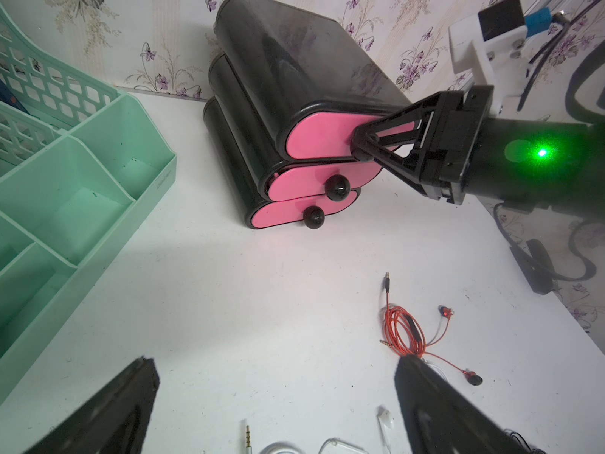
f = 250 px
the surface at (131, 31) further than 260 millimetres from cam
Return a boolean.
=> True
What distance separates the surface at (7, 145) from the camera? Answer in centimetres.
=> 22.2 centimetres
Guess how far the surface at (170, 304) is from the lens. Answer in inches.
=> 9.9 inches
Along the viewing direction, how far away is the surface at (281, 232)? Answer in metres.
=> 0.362 metres
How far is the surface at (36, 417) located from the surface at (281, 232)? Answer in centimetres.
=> 28.2 centimetres
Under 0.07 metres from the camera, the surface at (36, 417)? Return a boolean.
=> False
